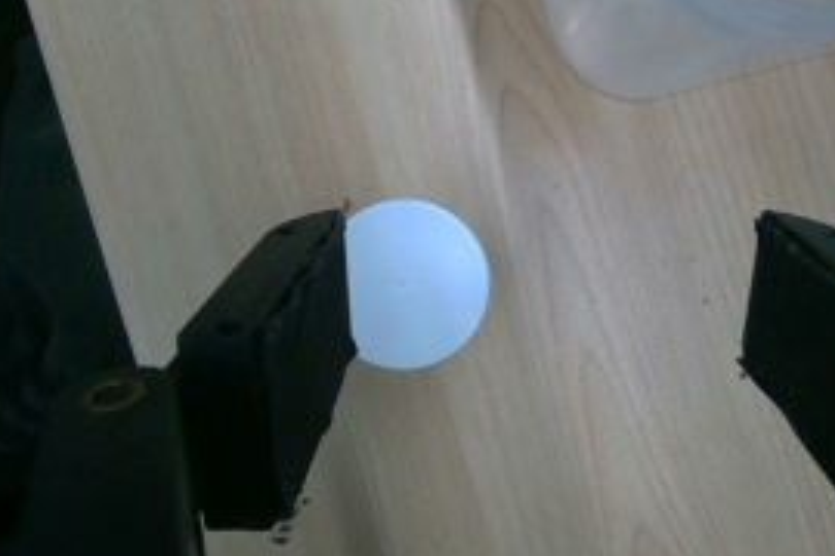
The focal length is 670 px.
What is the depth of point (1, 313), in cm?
28.4
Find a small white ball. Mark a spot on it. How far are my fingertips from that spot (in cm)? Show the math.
Where the fingertips would meet: at (543, 251), depth ≈ 11.2 cm
Small white ball: at (412, 285), depth ≈ 15.5 cm
Forward = object depth - fingertip depth = 15.5 - 11.2 = 4.3 cm
Right of the fingertips ≈ -2.7 cm
Down from the fingertips ≈ 1.0 cm
Distance = sqrt(forward^2 + right^2 + down^2) = sqrt(4.3^2 + (-2.7)^2 + 1.0^2) = 5.2 cm
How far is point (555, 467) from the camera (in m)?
0.212
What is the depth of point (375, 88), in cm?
20.9
